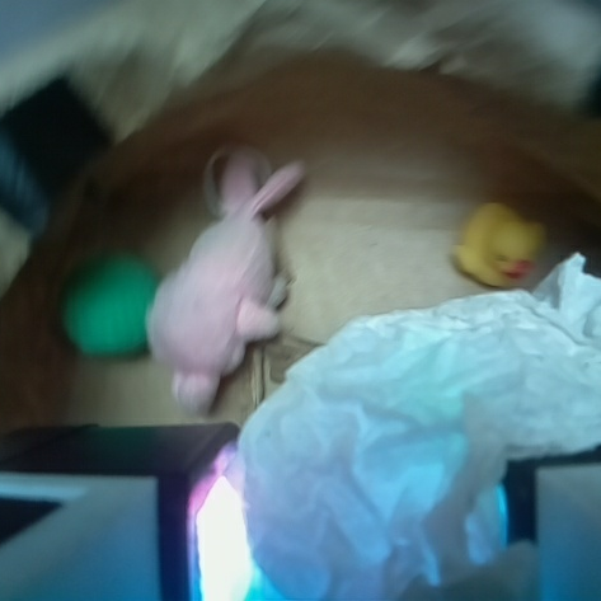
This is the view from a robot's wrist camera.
5 centimetres of clearance, enough for the duck? True or false?
true
How far away does the duck sit from the point where this was shot?
16.2 centimetres
